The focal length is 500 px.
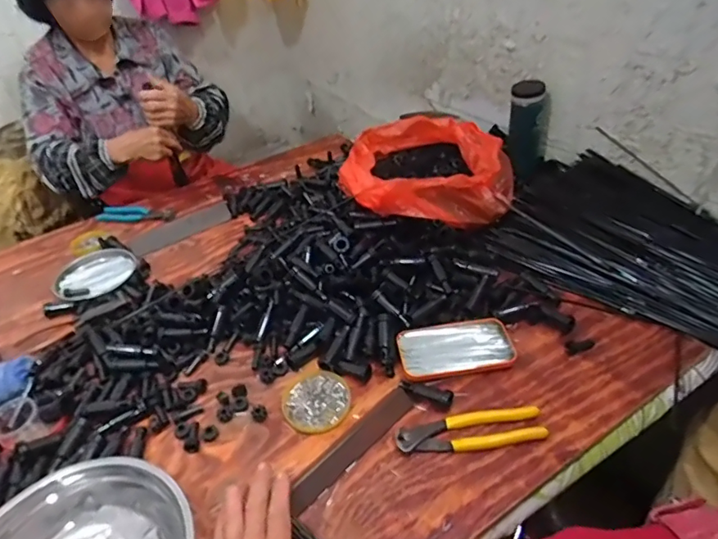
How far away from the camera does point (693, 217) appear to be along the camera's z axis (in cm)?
78.8

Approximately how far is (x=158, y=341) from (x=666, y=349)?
2.210 ft

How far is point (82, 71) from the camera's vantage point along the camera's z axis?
120.6 centimetres

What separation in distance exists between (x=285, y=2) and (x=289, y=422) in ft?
5.001

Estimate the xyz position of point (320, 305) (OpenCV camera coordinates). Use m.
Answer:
(-0.055, 0.051, 0.714)

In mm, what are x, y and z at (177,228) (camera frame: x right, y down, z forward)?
(-363, -83, 983)

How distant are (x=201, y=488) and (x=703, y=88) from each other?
2.862ft

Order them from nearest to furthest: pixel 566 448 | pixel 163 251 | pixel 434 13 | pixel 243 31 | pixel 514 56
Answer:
pixel 566 448 < pixel 163 251 < pixel 514 56 < pixel 434 13 < pixel 243 31

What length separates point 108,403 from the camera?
23.92 inches

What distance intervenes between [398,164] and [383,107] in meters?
0.631

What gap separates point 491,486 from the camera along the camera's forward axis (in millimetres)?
531

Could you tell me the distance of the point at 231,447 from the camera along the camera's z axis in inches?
23.18

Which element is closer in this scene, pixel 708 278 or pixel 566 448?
pixel 566 448

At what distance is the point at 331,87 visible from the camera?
5.602ft

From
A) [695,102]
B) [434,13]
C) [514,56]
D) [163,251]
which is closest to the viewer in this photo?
[695,102]

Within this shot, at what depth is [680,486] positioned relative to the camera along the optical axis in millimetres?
827

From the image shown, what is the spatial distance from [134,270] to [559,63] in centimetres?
86.0

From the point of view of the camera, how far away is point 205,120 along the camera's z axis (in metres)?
1.208

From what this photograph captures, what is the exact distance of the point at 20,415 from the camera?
1.980ft

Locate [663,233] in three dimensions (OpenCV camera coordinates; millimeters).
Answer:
(477, -58, 795)

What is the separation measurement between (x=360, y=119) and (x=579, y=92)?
858 millimetres

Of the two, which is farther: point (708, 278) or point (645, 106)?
point (645, 106)
